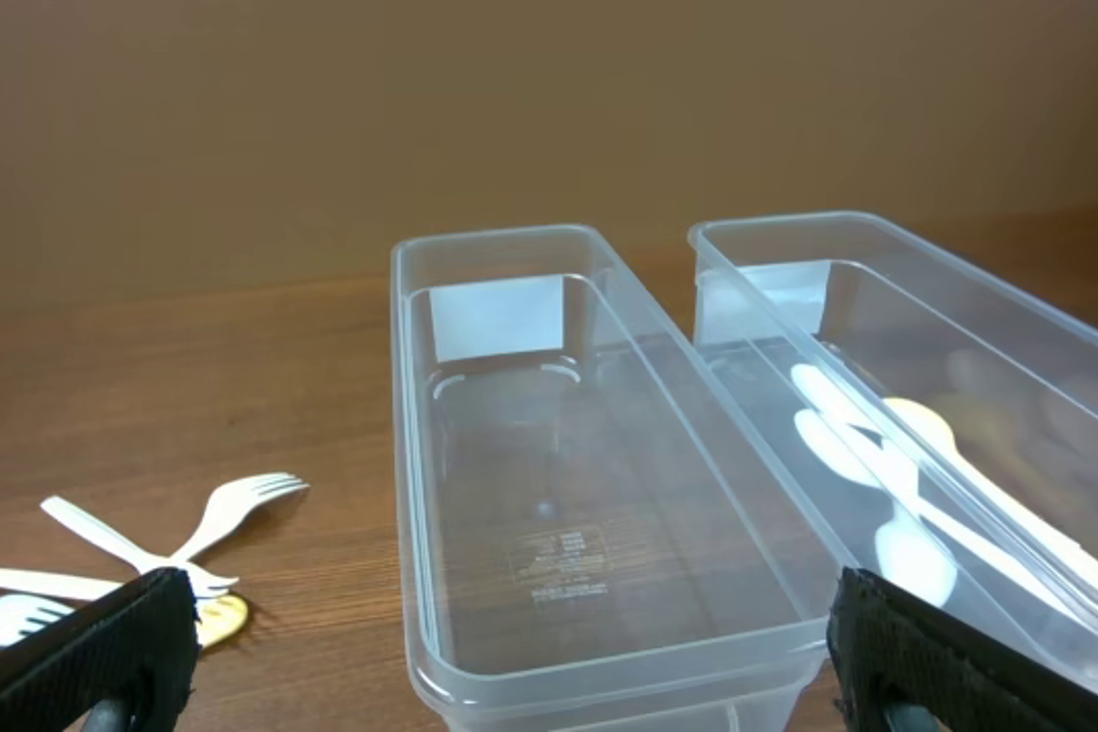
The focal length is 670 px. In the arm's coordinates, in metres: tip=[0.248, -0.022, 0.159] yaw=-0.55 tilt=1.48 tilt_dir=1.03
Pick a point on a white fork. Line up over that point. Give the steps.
White fork: at (13, 616)
Spot straight below the gripper: below the image
Offset right in the image ≈ -0.227 m
Offset up in the image ≈ 0.125 m
Image right, in the arm's axes = (cos(yaw), sin(yaw)) = (cos(-0.55), sin(-0.55)) = (0.853, -0.523)
Image up, in the arm's axes = (-sin(yaw), cos(yaw)) = (0.523, 0.853)
Move = offset right × image right + offset up × image up = -0.227 × (0.853, -0.523) + 0.125 × (0.523, 0.853) = (-0.128, 0.225) m
Target = tip + move = (0.248, -0.022) + (-0.128, 0.225) = (0.120, 0.203) m
Distance to move = √((-0.128)² + 0.225²) = 0.259 m
Lined up to begin with (within 0.02 m)? 0.259 ≥ 0.02, so no
